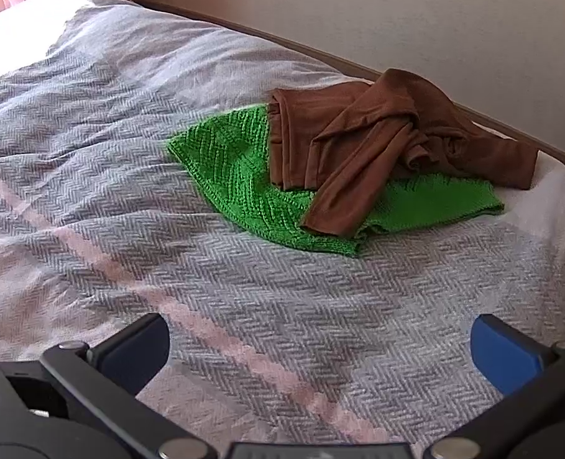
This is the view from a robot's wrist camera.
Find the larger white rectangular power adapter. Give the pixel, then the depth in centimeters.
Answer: I can't find the larger white rectangular power adapter in this picture.
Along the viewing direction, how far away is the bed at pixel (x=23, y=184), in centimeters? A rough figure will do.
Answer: 63 cm.
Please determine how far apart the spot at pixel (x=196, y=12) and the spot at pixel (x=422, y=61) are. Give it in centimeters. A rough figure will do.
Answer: 106 cm.
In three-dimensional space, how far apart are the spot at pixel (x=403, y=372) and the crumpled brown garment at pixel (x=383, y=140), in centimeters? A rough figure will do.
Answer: 31 cm.
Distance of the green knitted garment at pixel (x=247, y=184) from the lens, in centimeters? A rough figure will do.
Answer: 60 cm.
